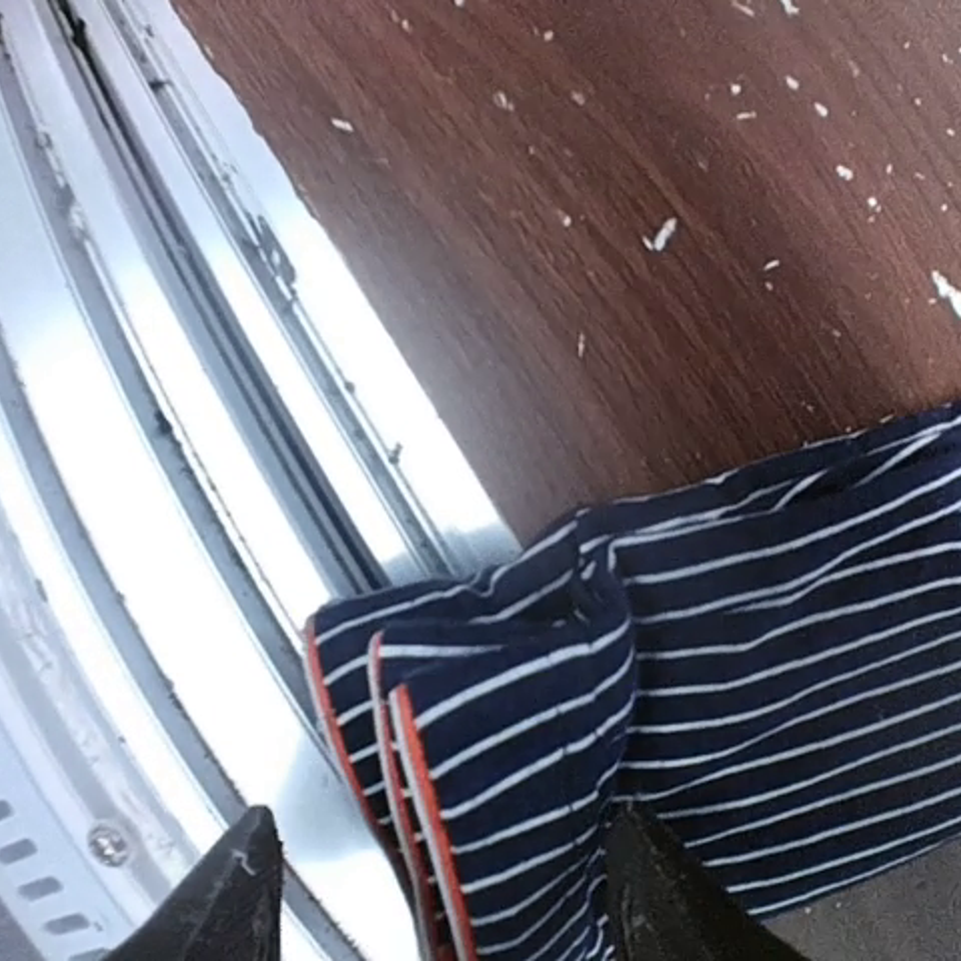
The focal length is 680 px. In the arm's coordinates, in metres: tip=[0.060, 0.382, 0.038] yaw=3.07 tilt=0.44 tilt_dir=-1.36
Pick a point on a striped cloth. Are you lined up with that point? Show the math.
Striped cloth: at (799, 651)
Spot straight below the gripper: (444, 840)
Error right in the image ≈ 0.061 m
Error up in the image ≈ 0.022 m
Image right, in the arm's axes = (cos(yaw), sin(yaw)) = (cos(3.07), sin(3.07)) = (-0.997, 0.072)
Image up, in the arm's axes = (-sin(yaw), cos(yaw)) = (-0.072, -0.997)
Move = error right × image right + error up × image up = 0.061 × (-0.997, 0.072) + 0.022 × (-0.072, -0.997) = (-0.062, -0.018) m
Goal = tip + move = (0.060, 0.382) + (-0.062, -0.018) = (-0.002, 0.364) m
Distance to move = √((-0.062)² + (-0.018)²) = 0.065 m
Lined up (within 0.02 m)? 0.065 ≥ 0.02, so no
